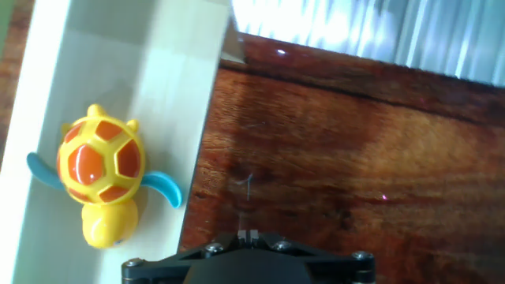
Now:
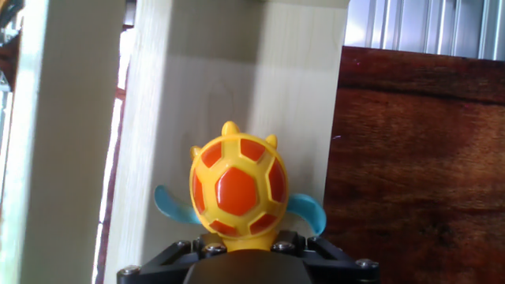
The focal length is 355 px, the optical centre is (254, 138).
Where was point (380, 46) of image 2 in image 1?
[307, 43]
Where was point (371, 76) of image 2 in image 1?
[295, 70]
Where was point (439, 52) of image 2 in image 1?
[359, 53]
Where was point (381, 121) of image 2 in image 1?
[299, 113]
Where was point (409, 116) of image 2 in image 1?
[326, 110]
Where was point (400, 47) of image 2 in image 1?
[324, 45]
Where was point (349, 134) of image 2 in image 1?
[270, 122]
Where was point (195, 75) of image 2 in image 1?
[88, 50]
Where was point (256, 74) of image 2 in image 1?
[144, 56]
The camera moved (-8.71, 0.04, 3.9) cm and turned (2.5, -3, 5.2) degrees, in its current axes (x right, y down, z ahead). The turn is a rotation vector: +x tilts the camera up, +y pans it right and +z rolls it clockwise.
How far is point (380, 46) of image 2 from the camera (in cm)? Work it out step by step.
Same point in image 1: (307, 43)
Lens distortion: small
With the camera's turn undone = (307, 43) rotated by (-2.5, 3, -5.2) degrees = (317, 53)
Parallax in x = 317 - 380 = -63 px
Pixels from centre = 317 - 254 = 63 px
Depth = (focal length * move right - pixels from centre * move ahead) / parallax = (355 * (-8.71) - 63 * 3.9) / (-63) = (-3092.05 - 245.7) / (-63) = -3337.75 / (-63) = 53.0 cm
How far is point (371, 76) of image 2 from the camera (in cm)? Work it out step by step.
Same point in image 1: (295, 70)
Lens distortion: small
With the camera's turn undone = (295, 70) rotated by (-2.5, 3, -5.2) degrees = (308, 81)
Parallax in x = 308 - 371 = -63 px
Pixels from centre = 308 - 254 = 54 px
Depth = (focal length * move right - pixels from centre * move ahead) / parallax = (355 * (-8.71) - 54 * 3.9) / (-63) = (-3092.05 - 210.6) / (-63) = -3302.65 / (-63) = 52.4 cm
